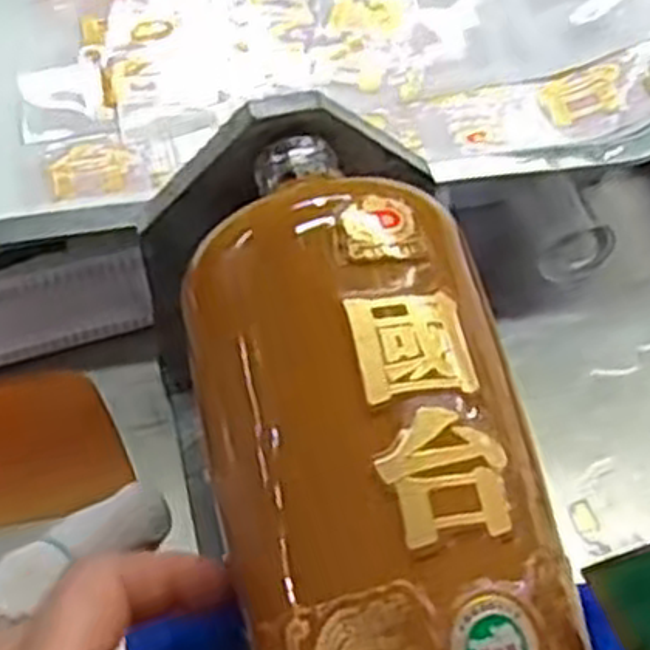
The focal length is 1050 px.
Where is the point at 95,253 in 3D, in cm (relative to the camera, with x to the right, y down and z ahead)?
(-8.5, -2.6, 38.2)

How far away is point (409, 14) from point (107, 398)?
20.6 centimetres

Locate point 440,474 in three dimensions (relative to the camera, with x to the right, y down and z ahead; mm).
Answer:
(26, 34, 243)

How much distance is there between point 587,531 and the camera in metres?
0.371

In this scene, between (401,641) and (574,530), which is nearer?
(401,641)

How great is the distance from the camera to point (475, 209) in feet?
1.559

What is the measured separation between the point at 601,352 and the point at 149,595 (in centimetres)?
22.4

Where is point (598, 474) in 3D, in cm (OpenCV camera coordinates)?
(9.9, 5.4, 38.5)

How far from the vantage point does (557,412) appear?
1.314 ft

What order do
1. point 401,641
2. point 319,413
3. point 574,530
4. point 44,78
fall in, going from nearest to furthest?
point 401,641 < point 319,413 < point 574,530 < point 44,78

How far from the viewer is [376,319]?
25.4 centimetres

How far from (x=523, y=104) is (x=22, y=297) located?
207 mm

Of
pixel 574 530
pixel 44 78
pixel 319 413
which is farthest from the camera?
pixel 44 78

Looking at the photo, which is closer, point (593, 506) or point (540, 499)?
point (540, 499)

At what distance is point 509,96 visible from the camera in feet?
1.368

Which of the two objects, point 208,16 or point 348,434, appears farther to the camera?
point 208,16

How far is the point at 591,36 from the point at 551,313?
11.4 cm

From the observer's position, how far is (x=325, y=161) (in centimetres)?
31.1

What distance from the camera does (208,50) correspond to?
43.2 centimetres

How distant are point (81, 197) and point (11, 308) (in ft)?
0.158

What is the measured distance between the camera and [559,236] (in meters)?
0.413

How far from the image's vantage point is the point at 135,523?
0.960 ft
